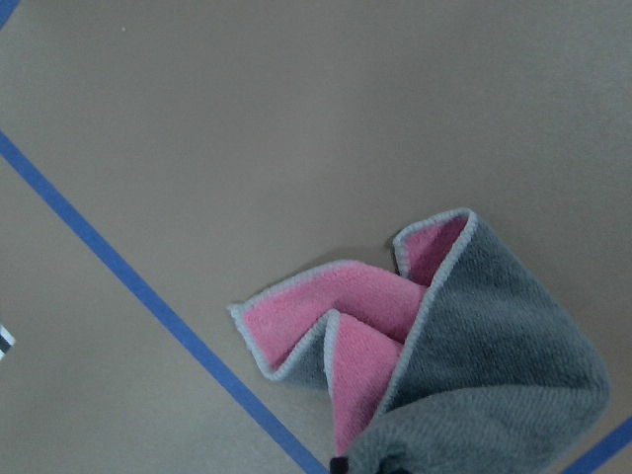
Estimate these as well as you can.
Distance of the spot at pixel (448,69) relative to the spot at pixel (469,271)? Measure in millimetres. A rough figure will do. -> 100 millimeters
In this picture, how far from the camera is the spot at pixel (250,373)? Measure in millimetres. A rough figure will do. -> 248 millimeters
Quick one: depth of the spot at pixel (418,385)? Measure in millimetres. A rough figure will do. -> 202 millimeters
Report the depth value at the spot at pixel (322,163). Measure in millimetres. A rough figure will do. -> 237 millimeters
